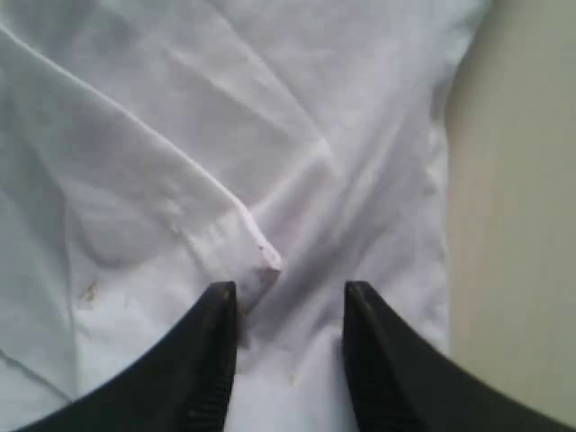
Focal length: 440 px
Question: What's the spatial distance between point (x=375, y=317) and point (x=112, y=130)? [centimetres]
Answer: About 9.1 cm

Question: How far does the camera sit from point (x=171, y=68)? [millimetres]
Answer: About 131 mm

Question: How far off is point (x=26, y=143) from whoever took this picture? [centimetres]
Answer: About 13.6 cm

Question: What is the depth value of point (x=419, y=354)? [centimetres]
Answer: About 8.1 cm

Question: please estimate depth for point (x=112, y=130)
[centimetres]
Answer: About 13.0 cm

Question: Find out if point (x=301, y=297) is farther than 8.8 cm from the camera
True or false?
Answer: True

